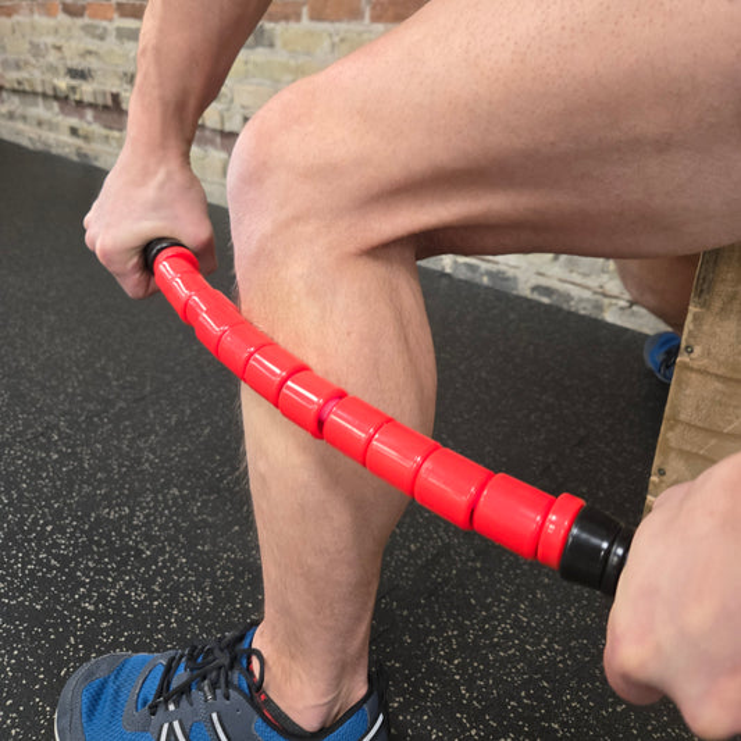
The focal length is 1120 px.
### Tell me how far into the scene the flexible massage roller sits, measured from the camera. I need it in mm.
642 millimetres

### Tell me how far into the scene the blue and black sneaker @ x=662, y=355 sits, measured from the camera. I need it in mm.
1520 millimetres

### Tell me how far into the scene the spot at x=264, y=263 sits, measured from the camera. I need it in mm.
745 millimetres

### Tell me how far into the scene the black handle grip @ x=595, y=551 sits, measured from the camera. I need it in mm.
573 millimetres

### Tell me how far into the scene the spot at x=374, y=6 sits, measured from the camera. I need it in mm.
1857 millimetres

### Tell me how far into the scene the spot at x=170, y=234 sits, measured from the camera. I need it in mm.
913 millimetres

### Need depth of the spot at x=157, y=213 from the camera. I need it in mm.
907 millimetres

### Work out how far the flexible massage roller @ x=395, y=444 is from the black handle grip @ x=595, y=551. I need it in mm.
133 millimetres

